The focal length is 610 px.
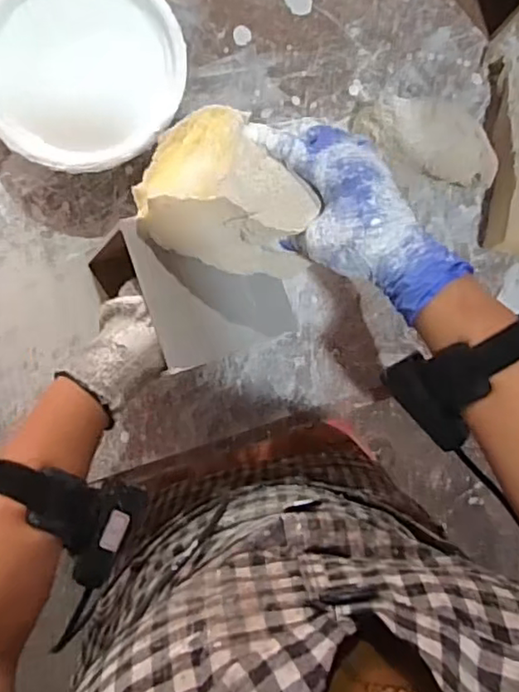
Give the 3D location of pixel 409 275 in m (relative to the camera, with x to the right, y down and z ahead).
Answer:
(0.094, -0.045, 0.385)

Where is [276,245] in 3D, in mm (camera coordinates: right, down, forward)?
(12, -72, 436)

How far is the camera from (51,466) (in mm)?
375

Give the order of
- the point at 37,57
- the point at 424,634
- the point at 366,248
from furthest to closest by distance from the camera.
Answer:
1. the point at 37,57
2. the point at 366,248
3. the point at 424,634

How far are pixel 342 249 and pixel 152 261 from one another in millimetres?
130

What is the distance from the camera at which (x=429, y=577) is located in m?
0.27

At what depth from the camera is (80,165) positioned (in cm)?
50.1

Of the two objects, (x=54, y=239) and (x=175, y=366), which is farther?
(x=54, y=239)

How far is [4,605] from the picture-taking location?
33.3 cm

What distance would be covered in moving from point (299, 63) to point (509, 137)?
0.20 meters

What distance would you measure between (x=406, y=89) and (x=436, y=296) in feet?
0.93

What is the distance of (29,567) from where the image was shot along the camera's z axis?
34.9 centimetres

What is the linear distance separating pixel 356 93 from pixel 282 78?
7.0 cm

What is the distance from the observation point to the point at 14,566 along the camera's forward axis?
34.0 cm

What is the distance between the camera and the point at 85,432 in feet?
1.30

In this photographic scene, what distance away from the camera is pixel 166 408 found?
56.0 cm

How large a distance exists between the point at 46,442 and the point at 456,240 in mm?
402

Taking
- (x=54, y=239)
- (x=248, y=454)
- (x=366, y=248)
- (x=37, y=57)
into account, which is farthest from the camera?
(x=248, y=454)

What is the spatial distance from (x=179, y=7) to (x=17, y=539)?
47.5cm

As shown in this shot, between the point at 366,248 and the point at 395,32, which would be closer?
the point at 366,248

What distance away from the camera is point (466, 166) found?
20.36 inches

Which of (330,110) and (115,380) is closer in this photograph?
(115,380)

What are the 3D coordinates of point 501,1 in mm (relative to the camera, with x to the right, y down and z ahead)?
(212, -304, 537)
